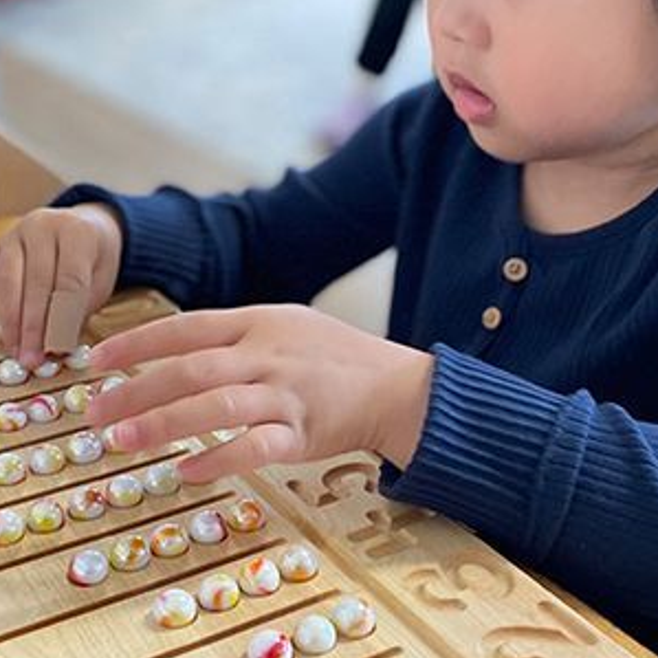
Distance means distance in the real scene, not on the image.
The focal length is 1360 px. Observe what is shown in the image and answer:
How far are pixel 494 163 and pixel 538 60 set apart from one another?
21 centimetres

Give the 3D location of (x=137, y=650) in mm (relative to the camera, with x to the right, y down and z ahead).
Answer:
(-75, 126, 526)

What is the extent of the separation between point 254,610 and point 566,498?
0.49ft

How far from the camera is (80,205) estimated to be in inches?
35.4

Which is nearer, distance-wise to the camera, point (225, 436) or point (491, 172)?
point (225, 436)

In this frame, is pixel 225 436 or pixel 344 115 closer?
pixel 225 436

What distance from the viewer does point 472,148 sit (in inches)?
35.8

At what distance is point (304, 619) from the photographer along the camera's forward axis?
54cm

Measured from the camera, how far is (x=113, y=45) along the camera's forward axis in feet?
12.6

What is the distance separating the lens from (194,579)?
57cm

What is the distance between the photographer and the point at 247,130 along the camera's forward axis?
3.27m

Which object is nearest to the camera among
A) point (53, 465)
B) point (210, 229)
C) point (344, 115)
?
point (53, 465)

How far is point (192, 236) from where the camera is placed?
92 cm

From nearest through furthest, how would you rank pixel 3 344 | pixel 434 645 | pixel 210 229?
pixel 434 645 < pixel 3 344 < pixel 210 229

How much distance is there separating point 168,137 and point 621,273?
2.50 meters

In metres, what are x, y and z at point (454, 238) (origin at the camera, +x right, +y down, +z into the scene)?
(0.08, -0.06, 0.90)

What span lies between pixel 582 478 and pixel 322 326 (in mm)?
137

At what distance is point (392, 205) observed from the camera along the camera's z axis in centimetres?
100

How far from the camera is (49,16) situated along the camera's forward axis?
4.10 m

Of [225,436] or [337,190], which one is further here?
[337,190]

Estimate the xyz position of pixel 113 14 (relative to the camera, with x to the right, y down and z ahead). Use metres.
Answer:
(-0.66, -0.96, 4.16)

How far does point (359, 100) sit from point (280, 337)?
274 cm

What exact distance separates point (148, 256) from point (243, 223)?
11 centimetres
